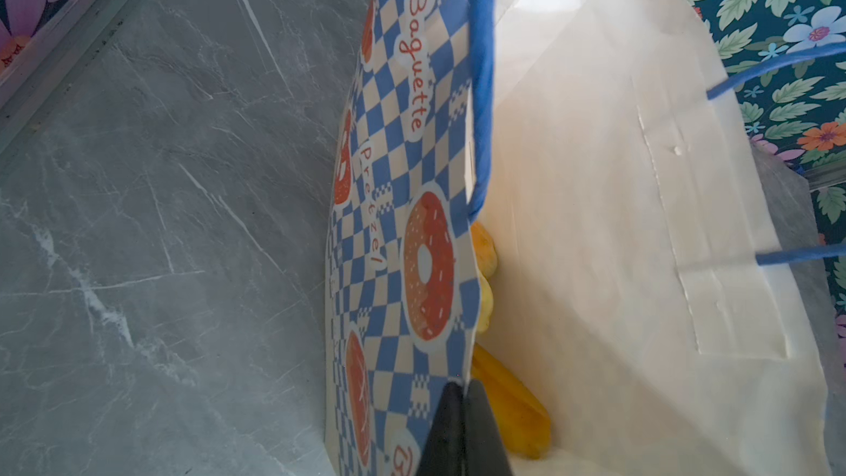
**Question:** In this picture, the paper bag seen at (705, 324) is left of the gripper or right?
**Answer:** Right.

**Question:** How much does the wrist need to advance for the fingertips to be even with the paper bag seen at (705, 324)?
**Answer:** Roughly 2.5 in.

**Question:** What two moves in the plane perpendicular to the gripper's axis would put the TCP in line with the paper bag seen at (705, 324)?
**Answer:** 4.4 in right, 1.6 in down.

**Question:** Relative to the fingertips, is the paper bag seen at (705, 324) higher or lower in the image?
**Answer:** Higher.

